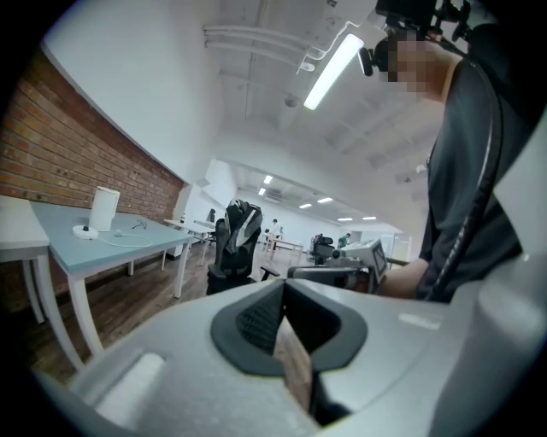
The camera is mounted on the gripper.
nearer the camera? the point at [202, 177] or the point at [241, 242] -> The point at [241, 242] is closest.
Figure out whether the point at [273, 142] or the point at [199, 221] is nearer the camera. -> the point at [273, 142]
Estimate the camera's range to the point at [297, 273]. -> It's about 0.5 feet away.
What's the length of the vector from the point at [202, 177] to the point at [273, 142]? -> Approximately 5.3 feet.
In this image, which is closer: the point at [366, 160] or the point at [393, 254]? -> The closer one is the point at [366, 160].
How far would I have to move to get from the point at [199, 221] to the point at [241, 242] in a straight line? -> 8.9 feet or so.
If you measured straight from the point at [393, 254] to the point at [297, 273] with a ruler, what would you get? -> Estimated: 23.1 feet.
